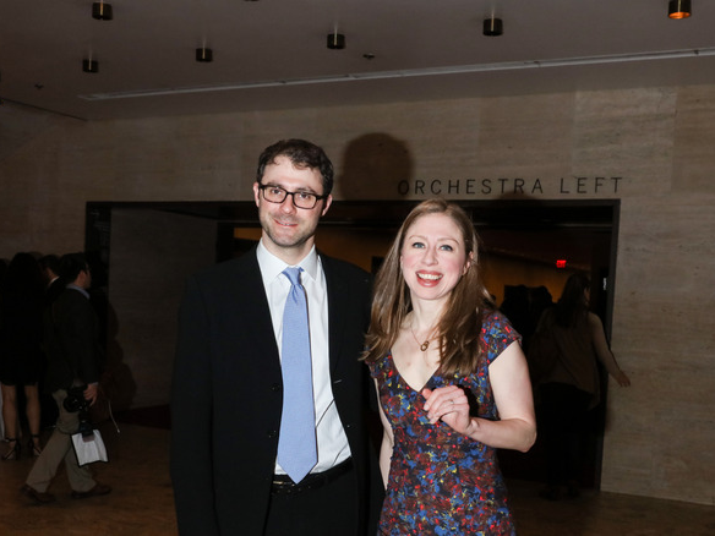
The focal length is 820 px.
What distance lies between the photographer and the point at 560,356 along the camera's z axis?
243 inches

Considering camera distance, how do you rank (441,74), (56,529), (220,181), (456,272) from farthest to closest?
1. (220,181)
2. (441,74)
3. (56,529)
4. (456,272)

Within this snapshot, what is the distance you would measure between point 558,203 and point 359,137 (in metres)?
1.98

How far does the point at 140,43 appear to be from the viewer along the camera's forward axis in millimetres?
6000

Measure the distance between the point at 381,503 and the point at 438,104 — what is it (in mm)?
5285

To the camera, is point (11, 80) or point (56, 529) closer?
point (56, 529)

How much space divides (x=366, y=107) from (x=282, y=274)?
5.35 m

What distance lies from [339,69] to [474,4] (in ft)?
5.99

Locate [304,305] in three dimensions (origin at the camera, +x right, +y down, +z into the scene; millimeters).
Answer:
(-157, 110, 2420)

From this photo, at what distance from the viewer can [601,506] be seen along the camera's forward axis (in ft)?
20.2

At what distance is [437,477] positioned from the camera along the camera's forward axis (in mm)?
2219

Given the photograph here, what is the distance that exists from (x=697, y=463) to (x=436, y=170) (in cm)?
323

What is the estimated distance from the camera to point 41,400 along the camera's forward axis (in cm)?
818

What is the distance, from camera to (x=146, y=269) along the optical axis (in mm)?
9782

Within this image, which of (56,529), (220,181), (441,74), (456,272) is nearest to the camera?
(456,272)

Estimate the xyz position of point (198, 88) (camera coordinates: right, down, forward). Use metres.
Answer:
(-1.42, -1.60, 7.34)

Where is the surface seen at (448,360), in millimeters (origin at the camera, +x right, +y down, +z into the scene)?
(247, 250, 2202)

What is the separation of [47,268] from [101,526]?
103 inches

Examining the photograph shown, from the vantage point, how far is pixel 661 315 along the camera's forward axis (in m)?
6.45

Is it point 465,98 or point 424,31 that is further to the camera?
point 465,98

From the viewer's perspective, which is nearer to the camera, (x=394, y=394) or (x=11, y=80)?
(x=394, y=394)

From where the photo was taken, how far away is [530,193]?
689 cm

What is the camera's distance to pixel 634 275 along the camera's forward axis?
6556mm
